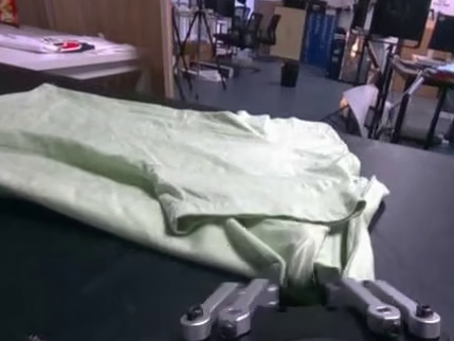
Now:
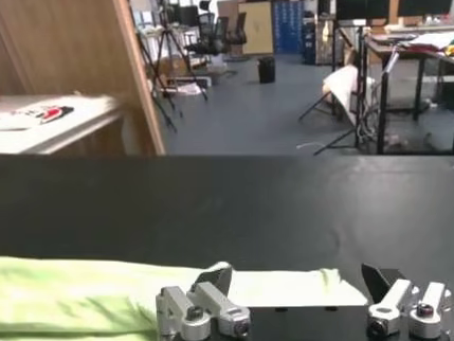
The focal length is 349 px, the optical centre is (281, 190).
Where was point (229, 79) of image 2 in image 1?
[251, 75]
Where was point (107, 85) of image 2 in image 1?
[132, 39]
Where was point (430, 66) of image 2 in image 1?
[449, 104]
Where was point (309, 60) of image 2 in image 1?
[332, 75]
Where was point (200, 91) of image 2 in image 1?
[220, 79]
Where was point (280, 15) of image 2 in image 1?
[314, 26]
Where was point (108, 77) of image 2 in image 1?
[134, 33]
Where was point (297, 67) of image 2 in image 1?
[320, 79]
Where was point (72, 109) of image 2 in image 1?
[92, 47]
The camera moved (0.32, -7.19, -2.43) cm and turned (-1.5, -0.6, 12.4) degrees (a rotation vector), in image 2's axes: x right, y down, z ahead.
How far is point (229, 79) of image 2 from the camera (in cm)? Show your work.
Same point in image 1: (251, 75)
Lens distortion: small
Without the rotation = (251, 75) rotated by (1.5, 0.6, -12.4) degrees = (229, 74)
Parallax in y = 74 - 79 = -5 px, too small to triangulate
Depth by eye ≈ 541.6 cm
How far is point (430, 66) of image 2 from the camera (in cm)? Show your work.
Same point in image 1: (449, 104)
Lens distortion: small
Without the rotation = (449, 104) rotated by (1.5, 0.6, -12.4) degrees = (431, 59)
Parallax in y = 59 - 66 = -7 px, too small to triangulate
Depth by eye ≈ 365.5 cm
